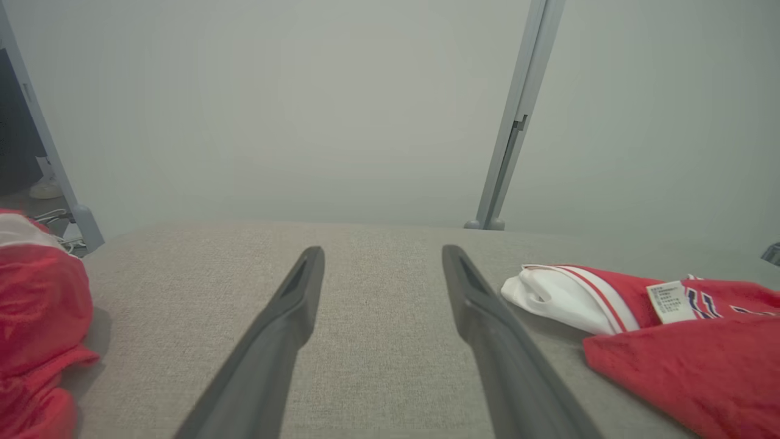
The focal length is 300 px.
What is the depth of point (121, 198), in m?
0.687
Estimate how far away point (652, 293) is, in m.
0.232
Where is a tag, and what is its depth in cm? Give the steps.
Location: (667, 293)
Endpoints: (663, 283), (677, 321)
Apparent size = sqrt((677 - 663)**2 + (321 - 283)**2) = 40 px
Actual size ~ 3.0 cm
Depth = focal length * actual size / apparent size = 300 * 3.0 / 40 = 22.5 cm
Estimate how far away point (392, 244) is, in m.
0.399
